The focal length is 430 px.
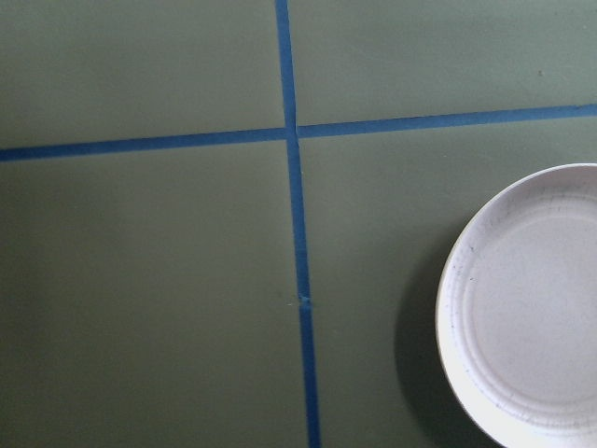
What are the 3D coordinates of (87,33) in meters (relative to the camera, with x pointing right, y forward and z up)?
(-0.168, 0.343, 0.153)

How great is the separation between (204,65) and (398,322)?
258 millimetres

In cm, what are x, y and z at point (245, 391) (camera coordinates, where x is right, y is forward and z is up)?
(-4.2, 34.5, -13.1)

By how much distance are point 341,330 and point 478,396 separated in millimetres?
115

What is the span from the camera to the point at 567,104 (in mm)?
354

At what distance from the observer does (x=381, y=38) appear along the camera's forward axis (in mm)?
349

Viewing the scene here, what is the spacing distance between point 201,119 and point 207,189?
57mm

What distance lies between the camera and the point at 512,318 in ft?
1.137

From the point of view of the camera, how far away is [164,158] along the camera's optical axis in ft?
1.130

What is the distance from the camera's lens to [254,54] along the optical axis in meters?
0.346

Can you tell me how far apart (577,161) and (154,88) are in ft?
1.142

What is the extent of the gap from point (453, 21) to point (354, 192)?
0.161 metres

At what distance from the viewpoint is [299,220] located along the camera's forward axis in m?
0.347

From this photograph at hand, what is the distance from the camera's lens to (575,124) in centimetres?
35.4

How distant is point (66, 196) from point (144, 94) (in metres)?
0.101

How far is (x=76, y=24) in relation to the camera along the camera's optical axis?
343mm

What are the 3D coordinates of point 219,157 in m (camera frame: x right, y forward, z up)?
(-0.063, 0.346, 0.055)

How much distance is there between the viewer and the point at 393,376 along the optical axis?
35.0 centimetres
